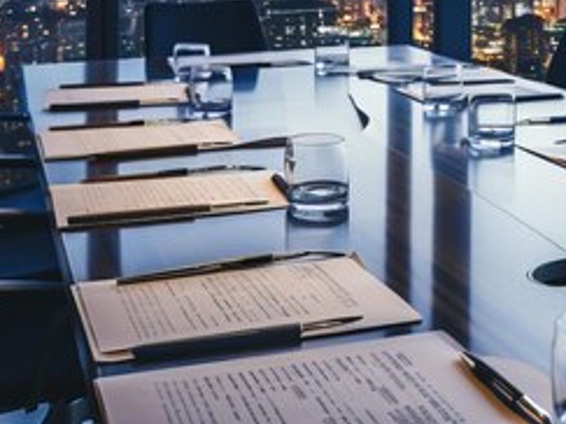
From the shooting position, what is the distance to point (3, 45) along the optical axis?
6.08 metres

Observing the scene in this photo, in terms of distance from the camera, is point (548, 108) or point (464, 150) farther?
point (548, 108)

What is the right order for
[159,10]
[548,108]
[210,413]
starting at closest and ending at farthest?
[210,413], [548,108], [159,10]

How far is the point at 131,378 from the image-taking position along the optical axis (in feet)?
4.30

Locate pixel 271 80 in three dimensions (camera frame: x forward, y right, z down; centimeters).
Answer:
(398, -4, -43)

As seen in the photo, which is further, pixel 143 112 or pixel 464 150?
pixel 143 112

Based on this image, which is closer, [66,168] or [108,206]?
[108,206]

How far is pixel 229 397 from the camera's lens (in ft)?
4.06

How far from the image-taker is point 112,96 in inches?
141

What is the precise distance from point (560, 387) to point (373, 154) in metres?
1.53

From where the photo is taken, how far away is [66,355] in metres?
2.45

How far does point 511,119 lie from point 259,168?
0.58 meters

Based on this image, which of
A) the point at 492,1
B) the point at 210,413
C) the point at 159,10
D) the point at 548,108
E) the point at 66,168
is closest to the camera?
the point at 210,413

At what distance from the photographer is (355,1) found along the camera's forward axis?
6735 millimetres

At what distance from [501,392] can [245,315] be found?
393mm

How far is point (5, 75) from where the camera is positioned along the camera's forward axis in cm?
601

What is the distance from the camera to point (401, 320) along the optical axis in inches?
56.9

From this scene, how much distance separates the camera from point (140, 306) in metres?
1.57

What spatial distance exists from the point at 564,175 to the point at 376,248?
649 mm

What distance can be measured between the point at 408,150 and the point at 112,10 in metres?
3.80

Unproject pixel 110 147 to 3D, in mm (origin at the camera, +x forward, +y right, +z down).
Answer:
(2737, -371, -140)

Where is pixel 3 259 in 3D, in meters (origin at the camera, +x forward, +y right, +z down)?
(3.24, -0.70, 0.12)

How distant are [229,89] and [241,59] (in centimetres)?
136
